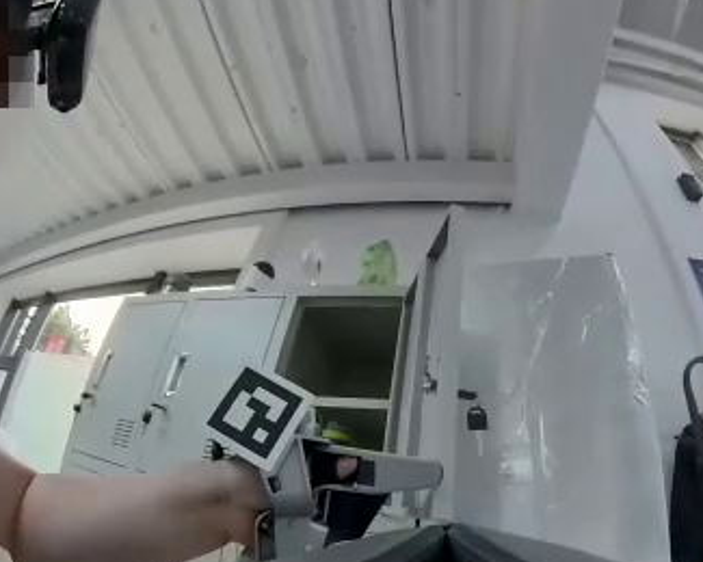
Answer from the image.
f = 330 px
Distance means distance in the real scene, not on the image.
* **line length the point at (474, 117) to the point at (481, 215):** 441 mm.
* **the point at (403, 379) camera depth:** 553 mm.
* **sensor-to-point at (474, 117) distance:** 1379 mm.
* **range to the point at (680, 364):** 760 mm.
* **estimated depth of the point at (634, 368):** 442 mm.
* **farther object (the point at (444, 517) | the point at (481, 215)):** The point at (481, 215).
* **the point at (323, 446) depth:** 230 mm.
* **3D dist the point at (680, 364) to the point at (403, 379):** 1090 mm.
